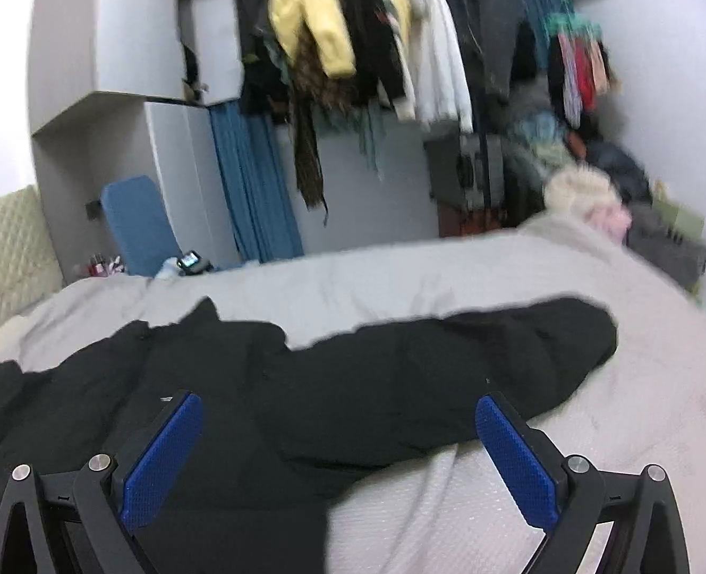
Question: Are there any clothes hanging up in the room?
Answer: Yes, several are hanging.

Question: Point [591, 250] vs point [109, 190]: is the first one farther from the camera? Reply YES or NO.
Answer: NO.

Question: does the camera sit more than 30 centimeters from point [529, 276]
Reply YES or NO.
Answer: YES.

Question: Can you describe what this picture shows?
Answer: An open gripper with blue finger pads faces a black garment spread on a white-covered bed, with hanging clothes, a blue curtain, cabinets and a pile of clothing in the background.

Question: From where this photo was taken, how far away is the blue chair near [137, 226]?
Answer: 105.9 centimeters.

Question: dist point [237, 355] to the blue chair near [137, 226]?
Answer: 100.4 centimeters.

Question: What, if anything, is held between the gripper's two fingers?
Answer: The gripper isn't holding anything; its fingers are open.

